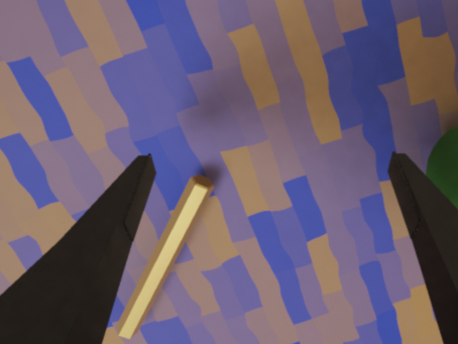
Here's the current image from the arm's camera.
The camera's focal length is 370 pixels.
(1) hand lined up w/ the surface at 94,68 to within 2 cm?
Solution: No
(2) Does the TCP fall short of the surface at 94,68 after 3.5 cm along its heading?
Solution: No
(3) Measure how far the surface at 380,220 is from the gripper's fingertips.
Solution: 5.8 cm
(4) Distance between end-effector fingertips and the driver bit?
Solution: 5.5 cm
